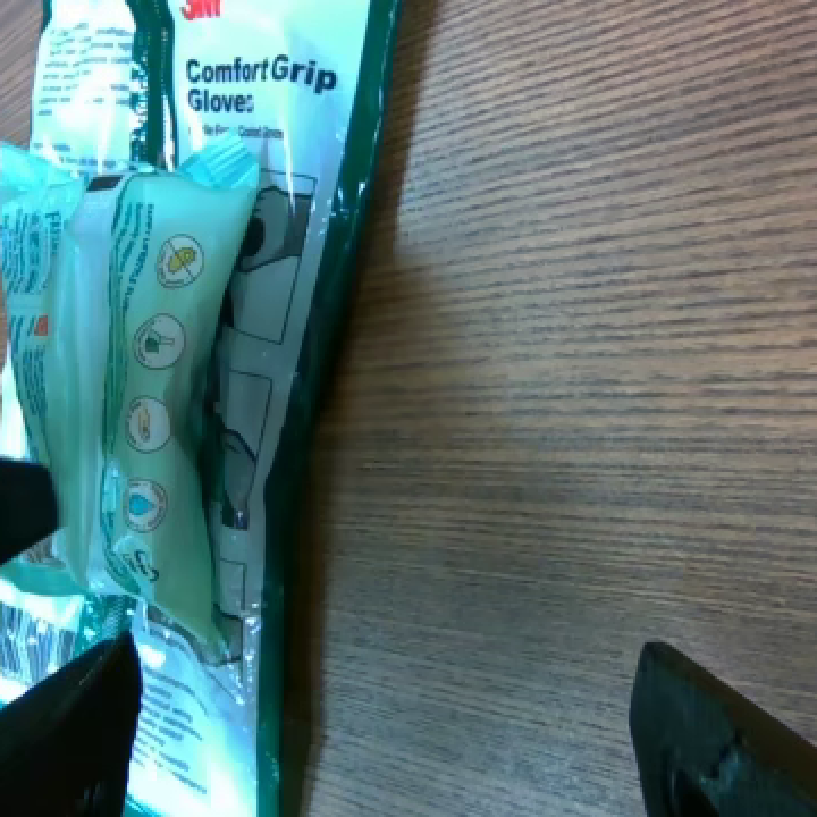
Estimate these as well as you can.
Query: Facing the camera, which way do I nudge the packet at x=178, y=76 so it gets nearer the barcode at x=32, y=643, my left or right?
Result: right
Query: From the camera's viewpoint, would 'go left of the barcode at x=32, y=643' be a good hint for finding the packet at x=178, y=76?
Result: no
